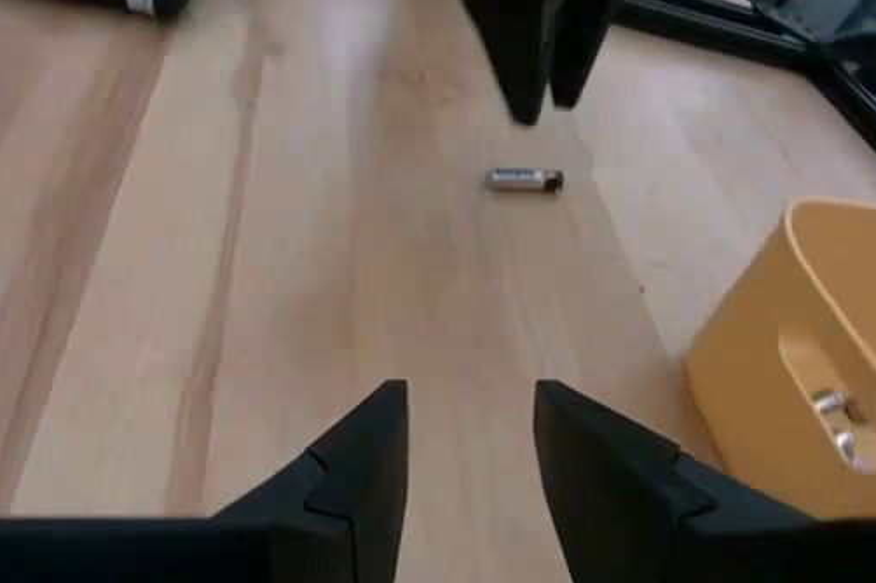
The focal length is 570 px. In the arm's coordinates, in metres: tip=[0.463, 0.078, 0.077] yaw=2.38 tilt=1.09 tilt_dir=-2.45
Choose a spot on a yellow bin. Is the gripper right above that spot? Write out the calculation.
Yellow bin: at (828, 336)
Spot straight below the gripper: (390, 538)
Gap right in the image ≈ 0.118 m
Gap up in the image ≈ 0.045 m
Image right, in the arm's axes = (cos(yaw), sin(yaw)) = (cos(2.38), sin(2.38)) = (-0.724, 0.690)
Image up, in the arm's axes = (-sin(yaw), cos(yaw)) = (-0.690, -0.724)
Move = gap right × image right + gap up × image up = 0.118 × (-0.724, 0.690) + 0.045 × (-0.690, -0.724) = (-0.116, 0.049) m
Target = tip + move = (0.463, 0.078) + (-0.116, 0.049) = (0.347, 0.127) m
Distance to move = √((-0.116)² + 0.049²) = 0.126 m
Lined up (within 0.02 m)? 0.126 ≥ 0.02, so no
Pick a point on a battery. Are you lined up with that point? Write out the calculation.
Battery: at (506, 178)
Spot straight below the gripper: (390, 538)
Gap right in the image ≈ 0.052 m
Gap up in the image ≈ 0.182 m
Image right, in the arm's axes = (cos(yaw), sin(yaw)) = (cos(2.38), sin(2.38)) = (-0.724, 0.690)
Image up, in the arm's axes = (-sin(yaw), cos(yaw)) = (-0.690, -0.724)
Move = gap right × image right + gap up × image up = 0.052 × (-0.724, 0.690) + 0.182 × (-0.690, -0.724) = (-0.163, -0.096) m
Target = tip + move = (0.463, 0.078) + (-0.163, -0.096) = (0.300, -0.018) m
Distance to move = √((-0.163)² + (-0.096)²) = 0.189 m
Lined up (within 0.02 m)? 0.189 ≥ 0.02, so no
